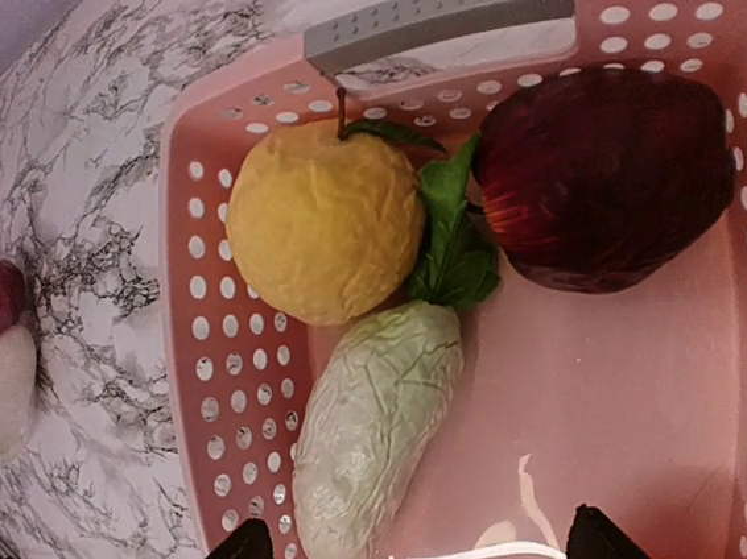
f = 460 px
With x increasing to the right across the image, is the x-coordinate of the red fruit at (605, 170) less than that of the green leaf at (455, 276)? no
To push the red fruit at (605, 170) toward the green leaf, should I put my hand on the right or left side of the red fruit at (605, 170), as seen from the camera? right
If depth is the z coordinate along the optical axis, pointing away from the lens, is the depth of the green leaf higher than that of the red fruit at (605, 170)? yes
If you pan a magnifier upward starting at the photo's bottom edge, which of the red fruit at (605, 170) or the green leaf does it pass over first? the green leaf
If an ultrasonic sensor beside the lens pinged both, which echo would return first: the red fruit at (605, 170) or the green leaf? the red fruit
